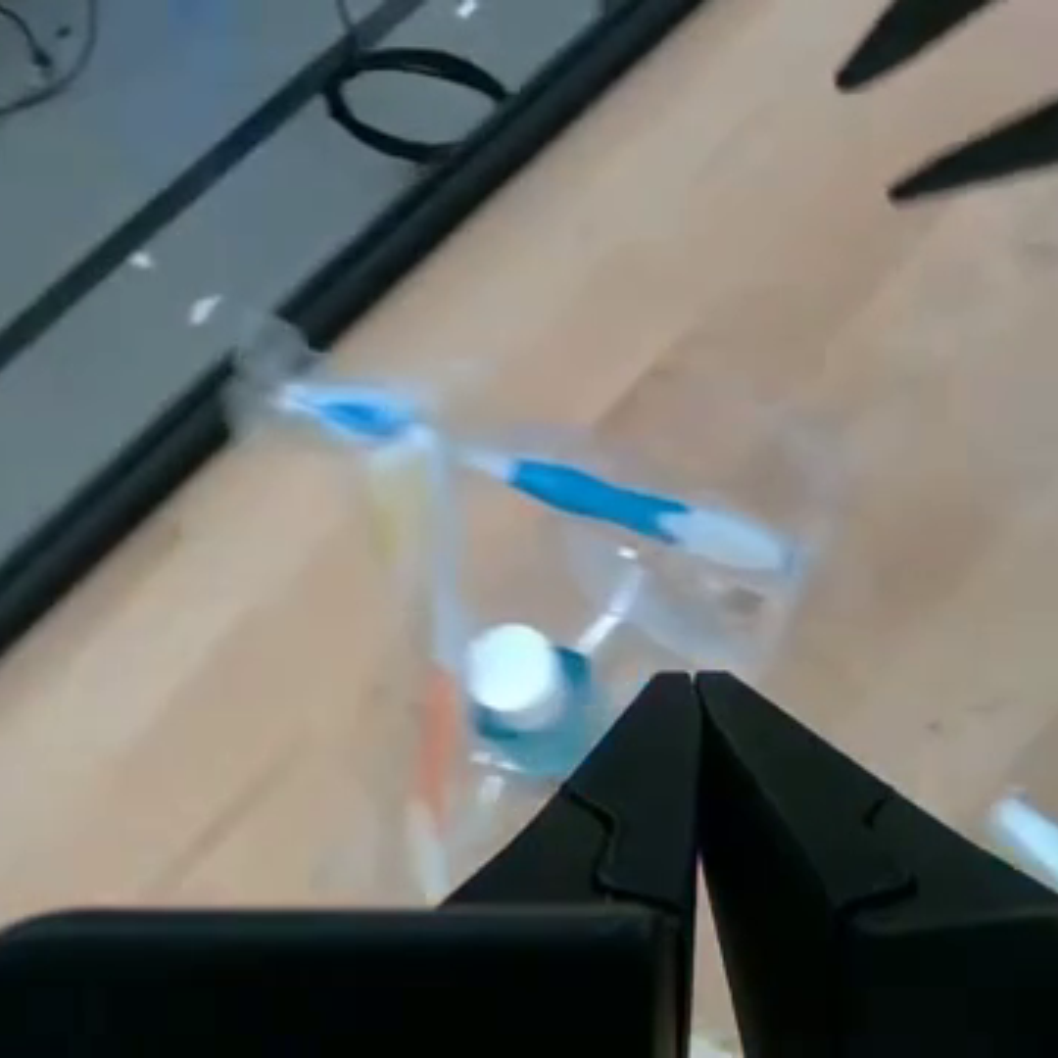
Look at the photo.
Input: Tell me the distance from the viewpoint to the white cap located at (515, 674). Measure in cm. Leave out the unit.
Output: 22.9
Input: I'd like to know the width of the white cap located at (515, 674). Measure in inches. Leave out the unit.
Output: 0.9
